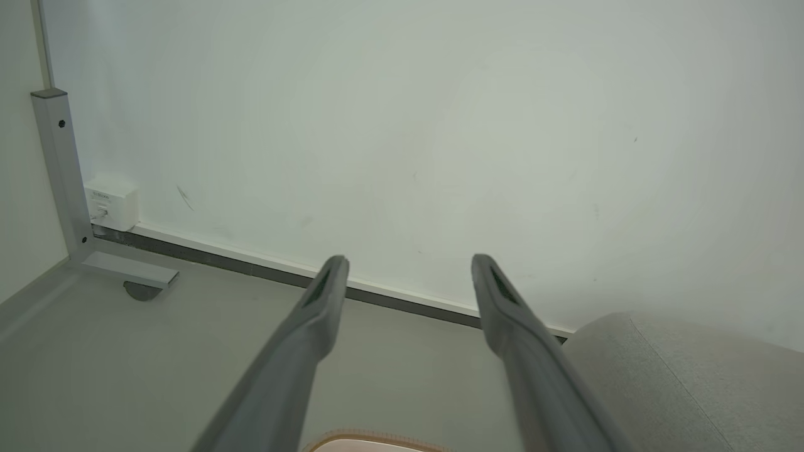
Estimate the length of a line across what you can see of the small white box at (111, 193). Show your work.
Physical size ≈ 11.7 cm
Edges: (111, 174), (111, 228)
Apparent size = 228 - 174 = 54 px
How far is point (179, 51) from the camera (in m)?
0.516
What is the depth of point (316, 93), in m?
0.559
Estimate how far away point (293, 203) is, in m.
0.671
